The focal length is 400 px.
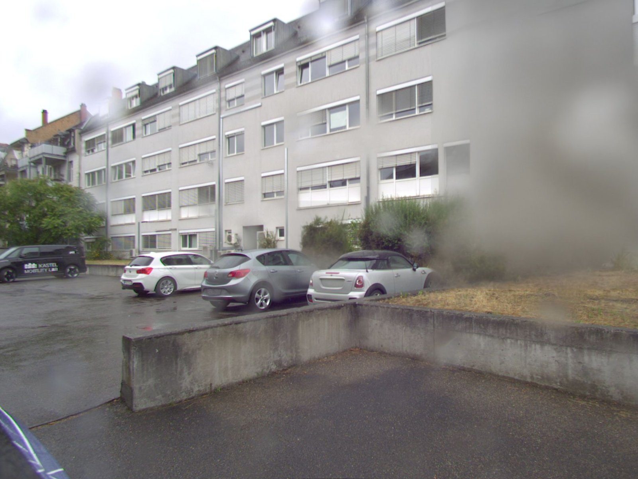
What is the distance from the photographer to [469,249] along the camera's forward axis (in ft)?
52.4

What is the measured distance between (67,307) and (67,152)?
3657 centimetres

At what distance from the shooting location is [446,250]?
12.8 meters

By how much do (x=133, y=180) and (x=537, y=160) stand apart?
30350 mm

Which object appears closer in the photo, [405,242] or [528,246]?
[528,246]

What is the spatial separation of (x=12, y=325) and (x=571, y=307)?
34.4 ft

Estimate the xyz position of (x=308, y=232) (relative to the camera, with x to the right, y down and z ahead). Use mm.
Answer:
(-581, -393, 22092)

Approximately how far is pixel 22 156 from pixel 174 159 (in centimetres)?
2855

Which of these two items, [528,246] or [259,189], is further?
[259,189]

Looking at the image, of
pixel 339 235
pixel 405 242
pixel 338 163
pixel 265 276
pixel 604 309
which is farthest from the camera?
pixel 338 163

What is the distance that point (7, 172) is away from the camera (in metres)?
47.9

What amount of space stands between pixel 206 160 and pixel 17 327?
64.2ft

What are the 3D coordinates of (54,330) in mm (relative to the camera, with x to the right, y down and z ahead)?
(-5083, 1713, 7948)

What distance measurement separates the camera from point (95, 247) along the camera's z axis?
32.8 metres

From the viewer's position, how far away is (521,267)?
31.6 ft

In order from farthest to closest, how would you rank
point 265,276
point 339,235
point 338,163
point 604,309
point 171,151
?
point 171,151
point 338,163
point 339,235
point 265,276
point 604,309

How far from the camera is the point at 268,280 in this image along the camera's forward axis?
9597 mm

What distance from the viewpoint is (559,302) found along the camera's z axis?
5.33m

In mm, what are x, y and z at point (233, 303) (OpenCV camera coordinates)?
(-1944, 1403, 9180)

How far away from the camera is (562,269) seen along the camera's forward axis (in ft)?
35.6

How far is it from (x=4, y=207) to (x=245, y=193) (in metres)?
20.4

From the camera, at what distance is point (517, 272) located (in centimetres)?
939
